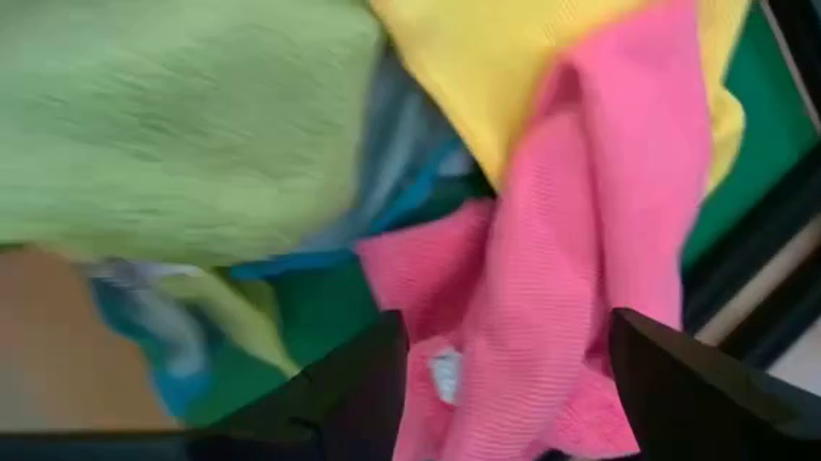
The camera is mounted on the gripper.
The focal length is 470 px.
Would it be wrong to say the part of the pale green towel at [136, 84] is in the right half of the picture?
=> yes
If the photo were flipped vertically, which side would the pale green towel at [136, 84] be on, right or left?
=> left
